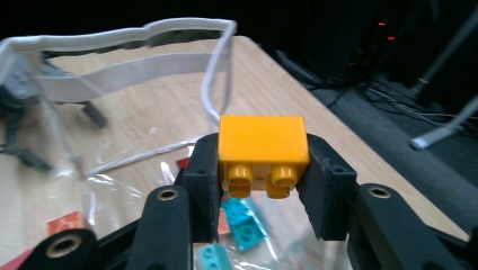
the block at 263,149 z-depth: 8.3 cm.
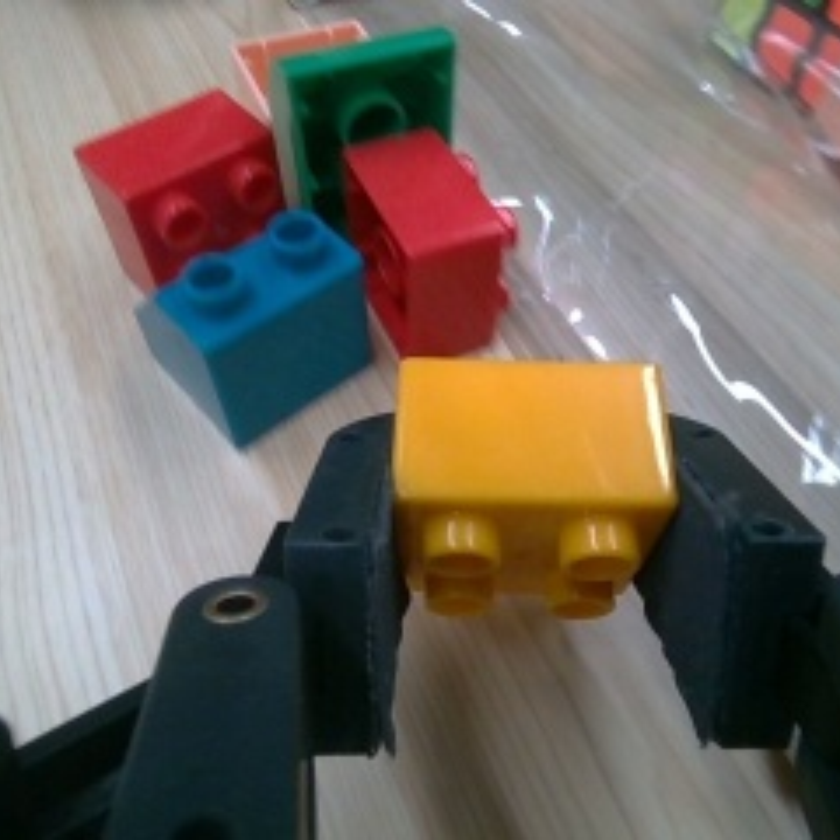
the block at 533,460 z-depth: 7.8 cm.
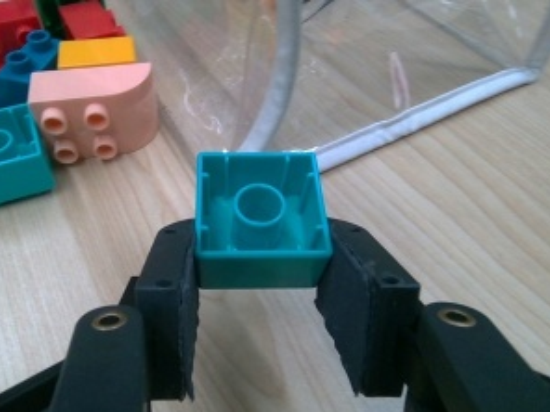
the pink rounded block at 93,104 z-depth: 15.4 cm.
